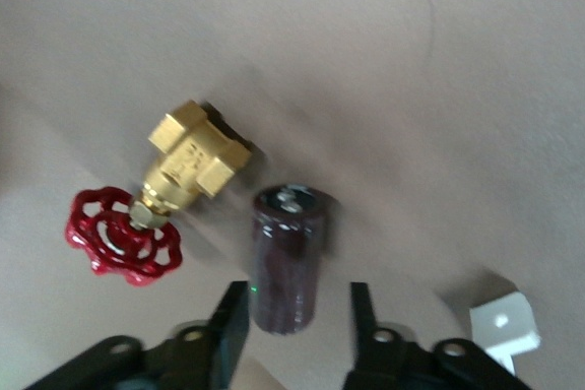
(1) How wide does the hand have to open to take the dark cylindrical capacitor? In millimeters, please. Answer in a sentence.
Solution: I'd estimate 28 mm.
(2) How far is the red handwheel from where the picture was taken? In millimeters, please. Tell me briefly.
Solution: Maybe 168 mm.
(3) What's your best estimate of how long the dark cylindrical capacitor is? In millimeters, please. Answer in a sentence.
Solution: It comes to about 65 mm.
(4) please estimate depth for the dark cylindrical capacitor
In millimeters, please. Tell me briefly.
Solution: Estimated at 156 mm.
